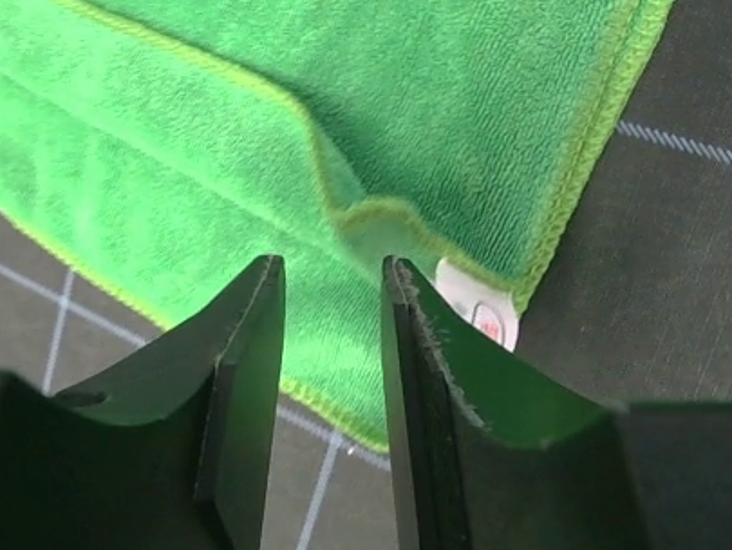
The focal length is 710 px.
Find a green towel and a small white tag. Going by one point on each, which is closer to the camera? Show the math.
Green towel: at (214, 13), depth ≈ 20.8 cm
Small white tag: at (490, 310), depth ≈ 17.6 cm
Depths: 17.6 < 20.8
Answer: small white tag
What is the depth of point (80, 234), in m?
0.226
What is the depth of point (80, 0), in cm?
22.2
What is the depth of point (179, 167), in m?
0.207
